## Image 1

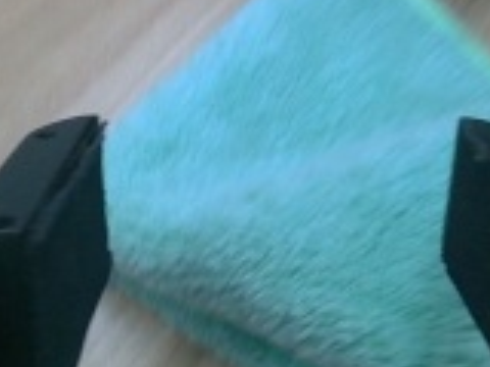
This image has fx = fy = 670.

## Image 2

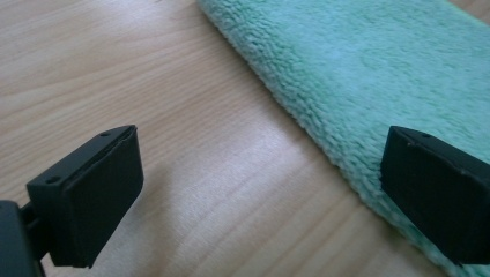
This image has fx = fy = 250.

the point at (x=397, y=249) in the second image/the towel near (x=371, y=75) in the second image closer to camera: The point at (x=397, y=249) in the second image
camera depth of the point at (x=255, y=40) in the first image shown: 19.3 cm
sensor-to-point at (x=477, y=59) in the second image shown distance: 12.9 cm
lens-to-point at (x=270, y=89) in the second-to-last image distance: 19.0 cm
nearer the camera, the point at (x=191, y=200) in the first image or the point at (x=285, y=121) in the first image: The point at (x=191, y=200) in the first image
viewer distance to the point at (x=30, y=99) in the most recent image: 12.2 cm
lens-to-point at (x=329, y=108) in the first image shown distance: 19.2 cm
